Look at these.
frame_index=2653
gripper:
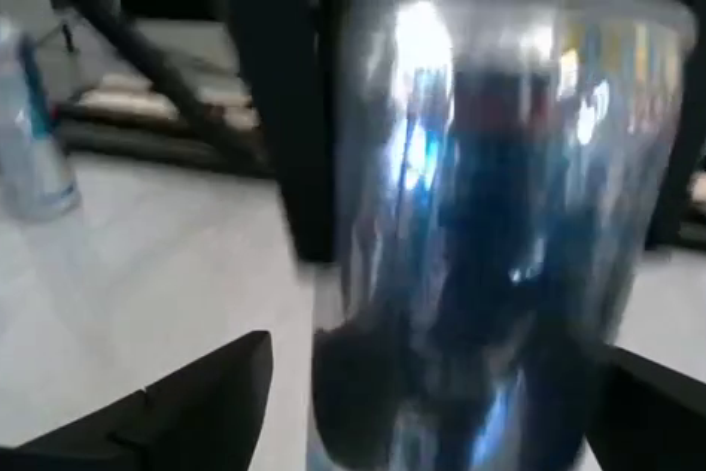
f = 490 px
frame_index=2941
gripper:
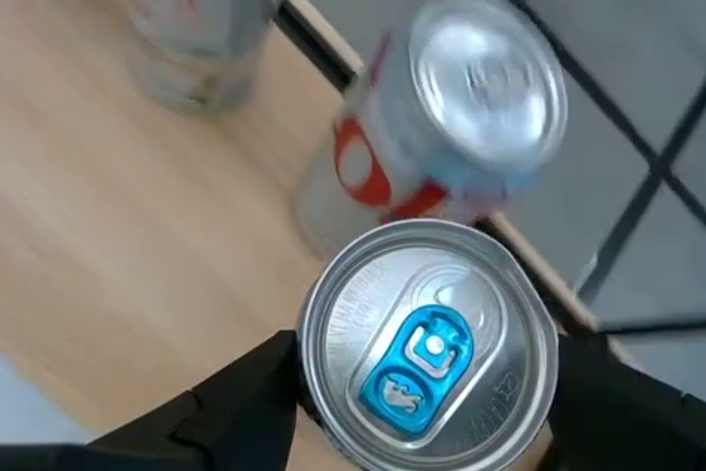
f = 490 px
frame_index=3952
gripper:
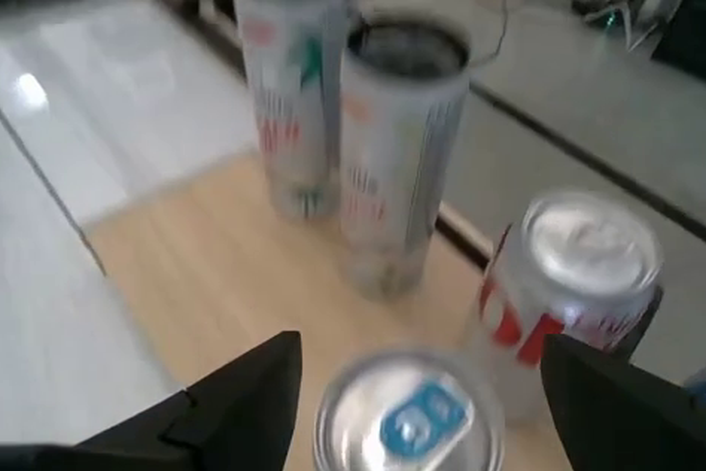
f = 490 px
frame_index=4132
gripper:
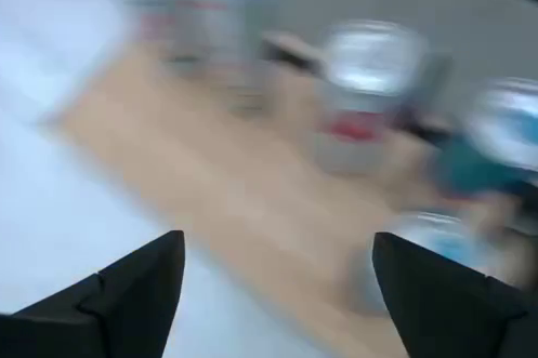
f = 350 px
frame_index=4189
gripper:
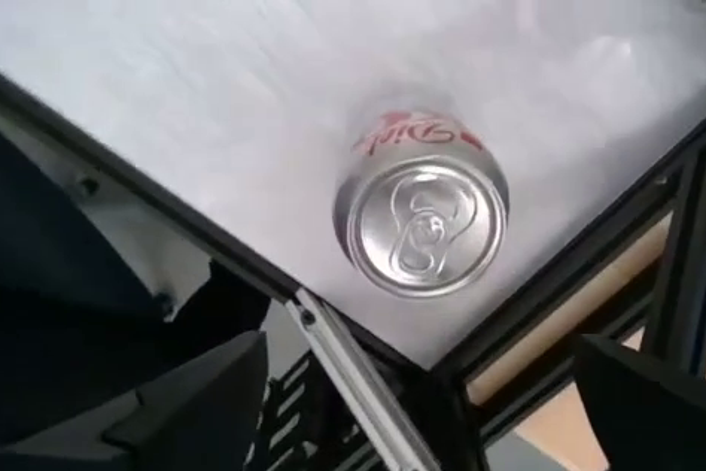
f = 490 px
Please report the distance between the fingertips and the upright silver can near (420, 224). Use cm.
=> 6.5 cm
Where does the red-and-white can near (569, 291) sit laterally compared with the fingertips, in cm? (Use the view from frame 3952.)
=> right 6.2 cm
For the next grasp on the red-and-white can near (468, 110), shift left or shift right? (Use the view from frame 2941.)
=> right
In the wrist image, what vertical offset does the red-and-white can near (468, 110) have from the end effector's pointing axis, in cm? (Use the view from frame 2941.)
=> up 5.0 cm
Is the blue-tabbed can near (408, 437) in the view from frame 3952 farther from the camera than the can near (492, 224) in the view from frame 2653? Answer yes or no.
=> yes
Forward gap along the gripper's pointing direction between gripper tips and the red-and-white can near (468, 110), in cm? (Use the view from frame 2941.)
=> 5.0 cm
